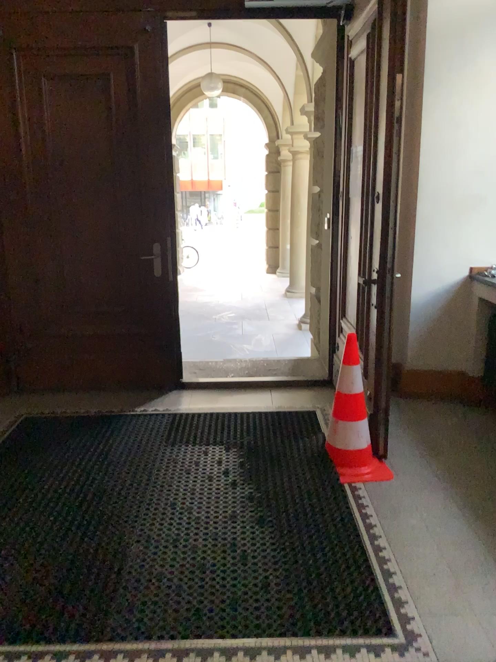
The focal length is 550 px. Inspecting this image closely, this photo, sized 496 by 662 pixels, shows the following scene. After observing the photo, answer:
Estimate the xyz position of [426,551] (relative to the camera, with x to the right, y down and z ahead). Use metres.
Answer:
(0.74, 0.94, 2.29)

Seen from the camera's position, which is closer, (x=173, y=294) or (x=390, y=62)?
(x=390, y=62)

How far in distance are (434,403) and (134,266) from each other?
238cm

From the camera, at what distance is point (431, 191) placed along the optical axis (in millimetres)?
3707

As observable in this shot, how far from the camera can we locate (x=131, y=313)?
13.5 feet

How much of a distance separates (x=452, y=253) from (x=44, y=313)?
2.97m

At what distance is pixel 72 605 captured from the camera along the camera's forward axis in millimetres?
2027

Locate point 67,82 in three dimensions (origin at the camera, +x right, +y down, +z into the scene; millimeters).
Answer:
(-1229, -1646, 3766)

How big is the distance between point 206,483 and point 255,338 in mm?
2140

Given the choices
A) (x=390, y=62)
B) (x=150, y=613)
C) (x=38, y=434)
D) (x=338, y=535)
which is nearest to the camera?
(x=150, y=613)

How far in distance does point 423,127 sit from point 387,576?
279cm

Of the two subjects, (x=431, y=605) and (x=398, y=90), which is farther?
(x=398, y=90)

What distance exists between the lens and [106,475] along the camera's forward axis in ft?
9.66

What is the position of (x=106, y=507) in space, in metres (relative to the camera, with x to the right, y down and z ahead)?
(-0.68, 0.88, 2.66)

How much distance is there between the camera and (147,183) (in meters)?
3.89

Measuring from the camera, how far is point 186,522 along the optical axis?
254 centimetres

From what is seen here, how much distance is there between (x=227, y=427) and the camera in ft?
11.8

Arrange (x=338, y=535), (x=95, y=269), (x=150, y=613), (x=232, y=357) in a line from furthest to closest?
(x=232, y=357), (x=95, y=269), (x=338, y=535), (x=150, y=613)

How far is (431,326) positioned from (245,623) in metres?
2.58

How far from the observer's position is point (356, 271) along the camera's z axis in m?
3.07

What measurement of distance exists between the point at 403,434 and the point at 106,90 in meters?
3.01

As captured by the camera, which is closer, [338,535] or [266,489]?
[338,535]

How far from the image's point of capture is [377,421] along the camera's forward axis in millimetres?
3070
